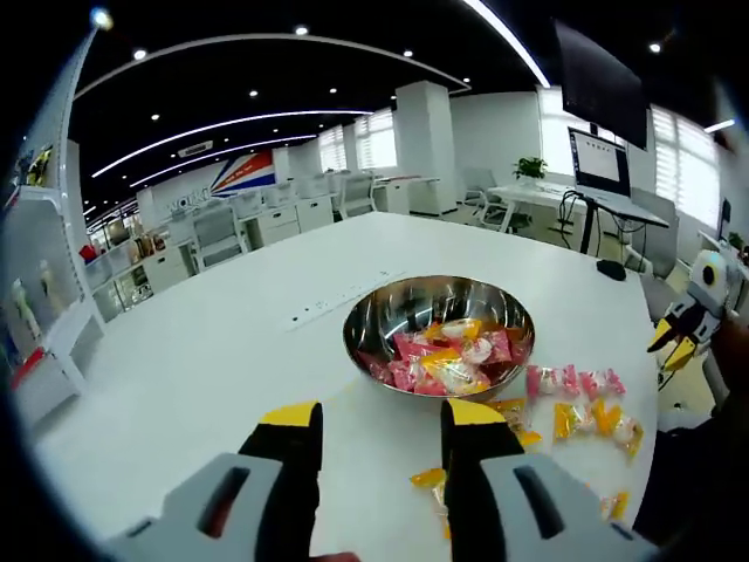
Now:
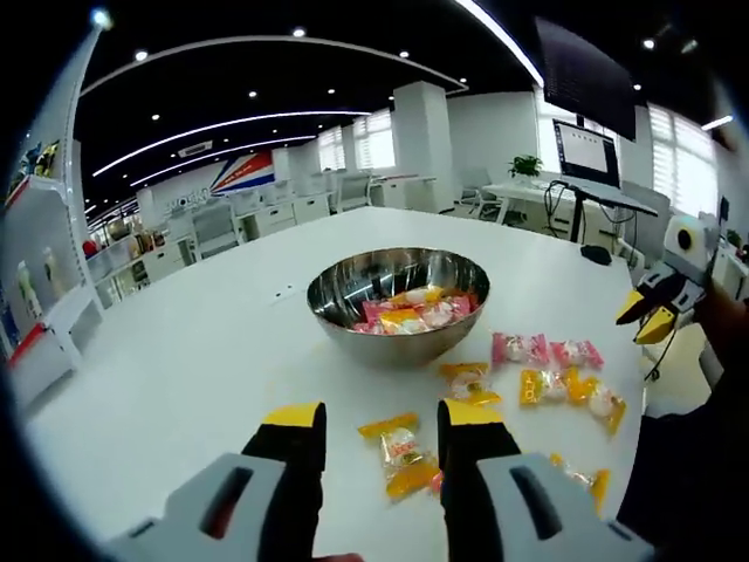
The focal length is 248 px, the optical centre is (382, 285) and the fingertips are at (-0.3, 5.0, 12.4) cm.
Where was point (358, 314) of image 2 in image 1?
[393, 351]
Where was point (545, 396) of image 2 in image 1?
[578, 430]
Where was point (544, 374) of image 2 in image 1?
[576, 407]
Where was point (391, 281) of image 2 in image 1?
[428, 316]
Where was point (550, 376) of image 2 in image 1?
[582, 410]
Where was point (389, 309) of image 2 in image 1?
[425, 347]
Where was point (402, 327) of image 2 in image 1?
[442, 368]
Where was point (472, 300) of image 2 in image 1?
[509, 335]
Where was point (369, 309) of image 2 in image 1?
[402, 344]
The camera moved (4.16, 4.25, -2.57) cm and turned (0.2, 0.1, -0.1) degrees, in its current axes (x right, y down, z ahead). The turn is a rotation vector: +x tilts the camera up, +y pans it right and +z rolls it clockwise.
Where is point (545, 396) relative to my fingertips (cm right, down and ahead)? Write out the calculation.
In image 1: (578, 430)
Lens distortion: too large to triangulate
Depth ≈ 18.7 cm
Right of the camera ≈ 16.2 cm
Down from the camera ≈ 11.0 cm
From the fingertips = (right, down, depth) - fingertips = (16.2, 11.0, 18.7) - (-0.3, 5.0, 12.4) = (16.5, 6.0, 6.3) cm
If I closed now, would that point be between the fingertips? no
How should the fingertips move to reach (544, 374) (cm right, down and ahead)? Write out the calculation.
In image 1: (576, 407)
Lens distortion: too large to triangulate
Depth ≈ 20.6 cm
Right of the camera ≈ 17.0 cm
Down from the camera ≈ 9.3 cm
From the fingertips = (right, down, depth) - fingertips = (17.0, 9.3, 20.6) - (-0.3, 5.0, 12.4) = (17.3, 4.3, 8.2) cm
If I closed now, would that point be between the fingertips? no
